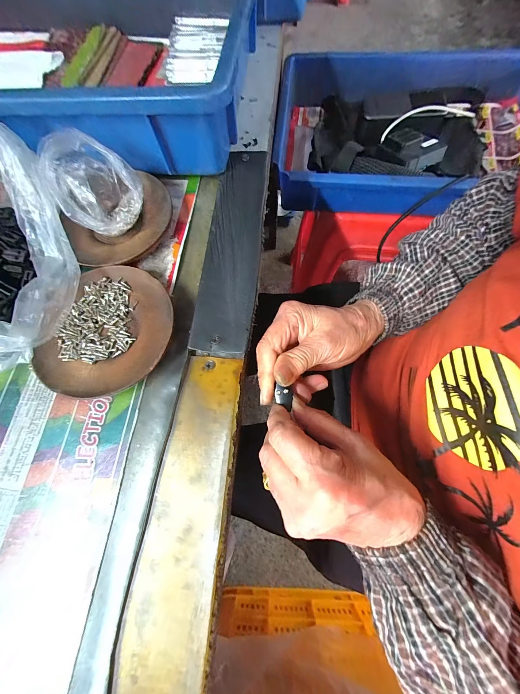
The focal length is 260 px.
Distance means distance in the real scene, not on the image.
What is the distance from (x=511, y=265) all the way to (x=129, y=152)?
1.099 ft

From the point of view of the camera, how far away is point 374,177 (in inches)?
13.93

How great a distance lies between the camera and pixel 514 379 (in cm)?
15.4

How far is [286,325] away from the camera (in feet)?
0.683

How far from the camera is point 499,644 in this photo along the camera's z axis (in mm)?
127

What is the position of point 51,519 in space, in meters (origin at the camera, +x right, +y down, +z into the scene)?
(-0.151, 0.124, 0.186)

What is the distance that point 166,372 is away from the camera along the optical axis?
0.689 feet

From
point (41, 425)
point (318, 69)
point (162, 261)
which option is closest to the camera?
point (41, 425)

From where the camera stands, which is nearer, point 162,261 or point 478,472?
point 478,472

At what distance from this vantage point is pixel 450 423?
0.196m

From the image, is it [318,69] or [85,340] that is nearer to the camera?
[85,340]

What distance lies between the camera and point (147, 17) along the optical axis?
354 millimetres

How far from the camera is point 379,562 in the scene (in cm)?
15.5

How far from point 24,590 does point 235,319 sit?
0.772 feet

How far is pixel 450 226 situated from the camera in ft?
0.862

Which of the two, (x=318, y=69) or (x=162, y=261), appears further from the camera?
(x=318, y=69)

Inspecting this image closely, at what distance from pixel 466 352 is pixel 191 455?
213 millimetres

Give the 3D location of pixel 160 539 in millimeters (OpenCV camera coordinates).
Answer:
(-68, 133, 178)

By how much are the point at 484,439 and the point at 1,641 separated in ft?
1.103

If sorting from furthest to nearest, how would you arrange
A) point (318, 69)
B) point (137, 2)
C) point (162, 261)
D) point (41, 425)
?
1. point (318, 69)
2. point (137, 2)
3. point (162, 261)
4. point (41, 425)

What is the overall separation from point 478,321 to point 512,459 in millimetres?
88

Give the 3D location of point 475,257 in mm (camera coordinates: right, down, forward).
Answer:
(211, -88, 252)

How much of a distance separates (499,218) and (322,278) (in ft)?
1.130
